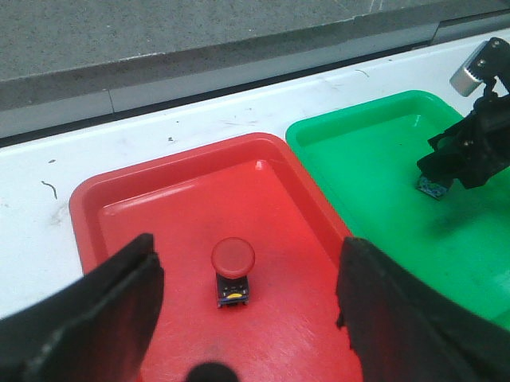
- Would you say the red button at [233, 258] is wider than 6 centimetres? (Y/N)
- N.
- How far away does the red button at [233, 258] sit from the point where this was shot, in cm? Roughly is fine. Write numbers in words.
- Thirty-four centimetres.
